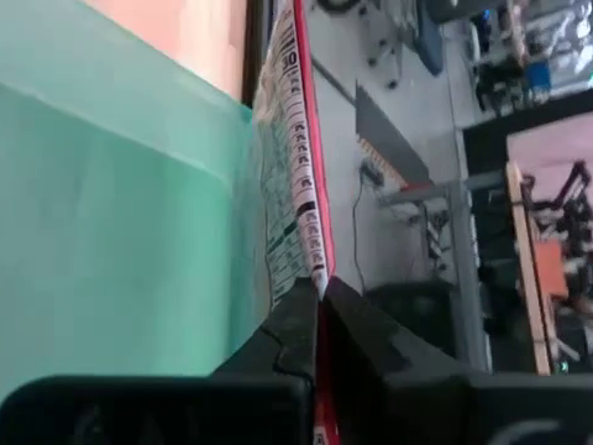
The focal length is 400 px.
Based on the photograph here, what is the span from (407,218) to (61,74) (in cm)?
304.0

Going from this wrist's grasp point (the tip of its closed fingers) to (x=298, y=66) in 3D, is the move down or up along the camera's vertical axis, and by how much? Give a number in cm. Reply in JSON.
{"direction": "up", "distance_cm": 7.1}

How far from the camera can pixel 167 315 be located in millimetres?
224

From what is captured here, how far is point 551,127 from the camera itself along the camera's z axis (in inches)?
163.05

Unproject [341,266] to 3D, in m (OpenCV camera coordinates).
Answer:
(0.238, 0.235, 2.159)

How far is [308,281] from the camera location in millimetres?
101

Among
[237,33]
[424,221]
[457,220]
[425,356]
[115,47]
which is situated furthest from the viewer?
[424,221]

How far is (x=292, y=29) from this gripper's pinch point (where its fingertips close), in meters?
0.09

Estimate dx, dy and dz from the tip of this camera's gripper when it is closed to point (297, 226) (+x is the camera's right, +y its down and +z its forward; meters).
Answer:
(-0.004, -0.018, 0.005)

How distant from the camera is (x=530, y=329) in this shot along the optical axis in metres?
2.03

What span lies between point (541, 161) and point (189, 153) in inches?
182.11

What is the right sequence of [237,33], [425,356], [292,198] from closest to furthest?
[425,356]
[292,198]
[237,33]

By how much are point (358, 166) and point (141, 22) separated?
2.33m

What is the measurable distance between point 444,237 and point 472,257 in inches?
14.02

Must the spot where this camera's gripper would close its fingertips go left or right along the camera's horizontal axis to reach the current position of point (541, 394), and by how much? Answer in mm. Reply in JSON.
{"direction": "right", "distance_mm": 17}

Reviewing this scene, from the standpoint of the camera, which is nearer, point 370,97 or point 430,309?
point 430,309

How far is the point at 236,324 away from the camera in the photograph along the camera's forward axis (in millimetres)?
270

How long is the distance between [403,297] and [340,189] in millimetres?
702

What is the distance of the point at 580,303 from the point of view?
2518 mm

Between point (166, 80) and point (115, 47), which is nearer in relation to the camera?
point (115, 47)

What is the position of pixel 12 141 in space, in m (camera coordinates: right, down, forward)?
(-0.128, -0.037, 0.172)

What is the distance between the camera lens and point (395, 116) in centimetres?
324.0

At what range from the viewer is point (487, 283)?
2.94 meters

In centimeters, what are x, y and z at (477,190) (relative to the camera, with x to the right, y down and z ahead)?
(113.4, -19.8, 257.1)

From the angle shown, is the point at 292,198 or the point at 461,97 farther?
the point at 461,97

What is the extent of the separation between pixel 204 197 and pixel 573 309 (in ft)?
9.45

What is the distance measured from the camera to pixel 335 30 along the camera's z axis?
255.7 cm
